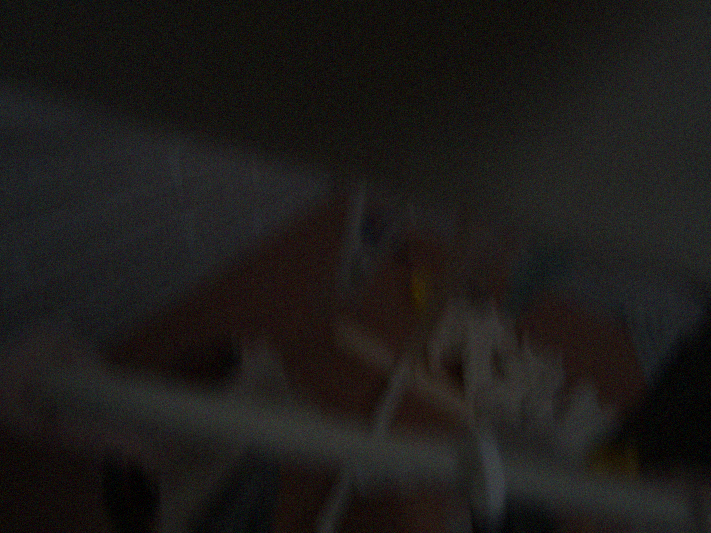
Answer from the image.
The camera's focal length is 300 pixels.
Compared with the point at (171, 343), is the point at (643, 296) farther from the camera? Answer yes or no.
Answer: yes
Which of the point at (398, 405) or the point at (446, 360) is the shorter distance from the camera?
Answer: the point at (398, 405)
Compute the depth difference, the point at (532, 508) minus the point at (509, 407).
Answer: -324 millimeters
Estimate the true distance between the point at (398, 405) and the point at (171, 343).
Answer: 291 millimeters
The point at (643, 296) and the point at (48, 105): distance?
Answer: 930 millimeters
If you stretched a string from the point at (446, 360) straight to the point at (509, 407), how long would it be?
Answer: 98 millimeters
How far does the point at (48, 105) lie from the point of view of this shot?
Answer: 277 millimeters
